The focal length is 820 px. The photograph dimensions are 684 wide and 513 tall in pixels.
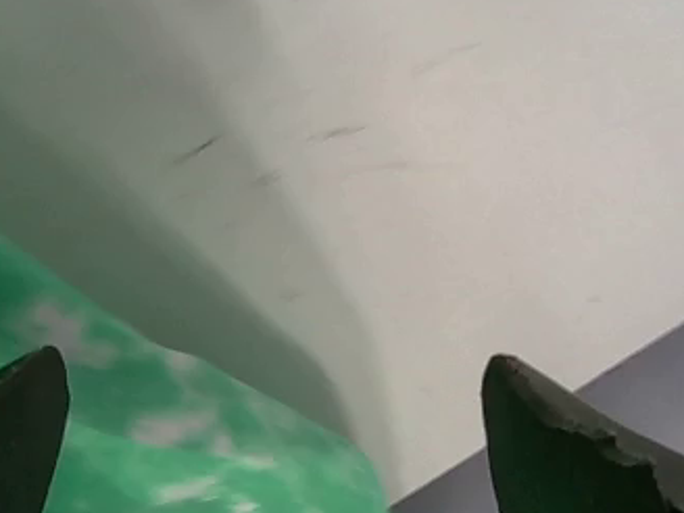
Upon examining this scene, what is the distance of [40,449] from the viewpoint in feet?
0.445

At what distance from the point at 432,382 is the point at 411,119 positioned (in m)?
0.109

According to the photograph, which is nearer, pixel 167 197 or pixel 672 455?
pixel 672 455

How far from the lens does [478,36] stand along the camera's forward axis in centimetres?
24.5

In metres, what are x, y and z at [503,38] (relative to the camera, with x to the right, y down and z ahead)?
(0.048, -0.065, 0.247)

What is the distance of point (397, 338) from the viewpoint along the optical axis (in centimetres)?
29.7

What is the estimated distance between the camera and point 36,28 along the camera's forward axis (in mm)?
207

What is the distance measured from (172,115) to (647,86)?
15.4 cm

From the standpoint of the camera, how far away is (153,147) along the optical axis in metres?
0.233

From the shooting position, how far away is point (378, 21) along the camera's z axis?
0.765ft

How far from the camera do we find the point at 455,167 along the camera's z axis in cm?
26.5

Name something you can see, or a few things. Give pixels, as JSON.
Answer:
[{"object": "trousers", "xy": [140, 489]}]

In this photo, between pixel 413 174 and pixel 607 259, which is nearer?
pixel 413 174

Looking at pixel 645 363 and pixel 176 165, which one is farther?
pixel 645 363

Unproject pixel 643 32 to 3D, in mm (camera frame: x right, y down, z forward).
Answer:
(94, -70, 261)

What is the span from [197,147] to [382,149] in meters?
0.057

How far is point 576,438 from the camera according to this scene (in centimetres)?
10.4
